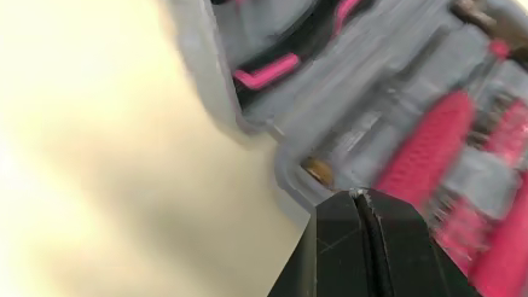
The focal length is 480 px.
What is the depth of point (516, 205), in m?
0.214
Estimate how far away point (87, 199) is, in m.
0.160
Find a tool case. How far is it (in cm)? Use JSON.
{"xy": [218, 36], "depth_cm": 14.6}
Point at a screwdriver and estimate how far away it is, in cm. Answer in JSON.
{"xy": [427, 155], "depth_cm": 20.7}
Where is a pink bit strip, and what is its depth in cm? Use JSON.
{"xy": [255, 80], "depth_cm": 16.9}
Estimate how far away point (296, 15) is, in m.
0.193
